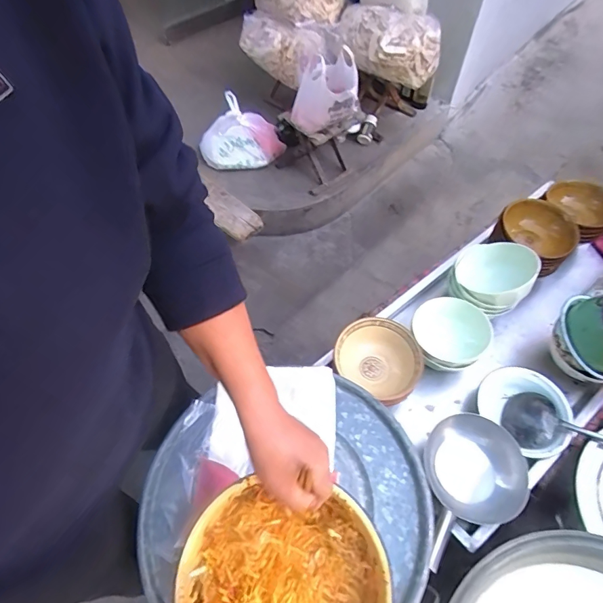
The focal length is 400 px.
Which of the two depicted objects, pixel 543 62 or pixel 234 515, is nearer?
pixel 234 515

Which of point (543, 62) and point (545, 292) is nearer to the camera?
point (545, 292)

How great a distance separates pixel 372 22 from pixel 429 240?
815 millimetres

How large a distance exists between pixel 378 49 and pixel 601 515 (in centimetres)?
148.0

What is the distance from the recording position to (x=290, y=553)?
0.50 meters

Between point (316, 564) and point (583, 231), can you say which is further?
point (583, 231)

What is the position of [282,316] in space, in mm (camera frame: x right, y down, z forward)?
(-73, 55, 1529)

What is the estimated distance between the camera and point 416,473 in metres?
0.63

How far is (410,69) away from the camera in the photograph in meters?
1.42

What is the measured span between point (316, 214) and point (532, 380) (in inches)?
37.52

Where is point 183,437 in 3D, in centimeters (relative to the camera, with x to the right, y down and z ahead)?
(-19.3, 22.2, 66.2)

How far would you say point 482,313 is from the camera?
964 millimetres

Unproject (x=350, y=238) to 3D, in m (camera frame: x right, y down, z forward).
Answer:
(0.202, -0.260, 1.662)

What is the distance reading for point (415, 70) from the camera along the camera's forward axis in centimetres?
141.5

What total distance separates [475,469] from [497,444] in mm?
69

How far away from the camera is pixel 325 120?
1.39m

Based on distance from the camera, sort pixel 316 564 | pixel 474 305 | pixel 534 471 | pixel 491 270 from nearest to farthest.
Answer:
pixel 316 564, pixel 534 471, pixel 474 305, pixel 491 270

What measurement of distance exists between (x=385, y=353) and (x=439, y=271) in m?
0.33

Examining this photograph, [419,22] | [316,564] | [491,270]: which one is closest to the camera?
[316,564]

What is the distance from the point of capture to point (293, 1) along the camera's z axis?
1.43m

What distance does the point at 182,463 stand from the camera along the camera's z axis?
63.1 centimetres

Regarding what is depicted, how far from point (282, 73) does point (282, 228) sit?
599 millimetres

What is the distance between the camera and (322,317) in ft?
4.92
